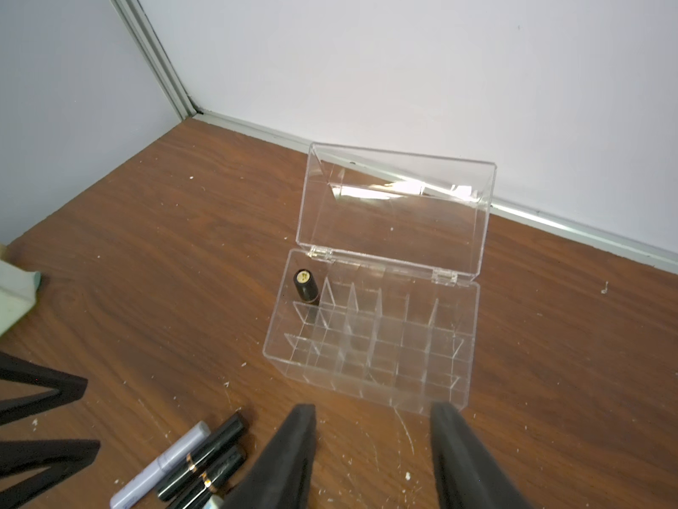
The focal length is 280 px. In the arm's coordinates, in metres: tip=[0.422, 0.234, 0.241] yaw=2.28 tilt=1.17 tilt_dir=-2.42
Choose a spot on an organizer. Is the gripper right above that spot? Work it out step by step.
Organizer: at (404, 356)
Where the gripper would land: (368, 480)
Gap right in the picture ≈ 0.041 m
Gap up in the picture ≈ 0.107 m
Picture right, in the arm's axes = (cos(yaw), sin(yaw)) = (cos(2.28), sin(2.28)) = (-0.651, 0.759)
Picture up, in the arm's axes = (-sin(yaw), cos(yaw)) = (-0.759, -0.651)
Move = gap right × picture right + gap up × picture up = 0.041 × (-0.651, 0.759) + 0.107 × (-0.759, -0.651) = (-0.108, -0.039) m
Target = tip + move = (0.422, 0.234) + (-0.108, -0.039) = (0.314, 0.195) m
Distance to move = √((-0.108)² + (-0.039)²) = 0.115 m
Lined up (within 0.02 m)? 0.115 ≥ 0.02, so no
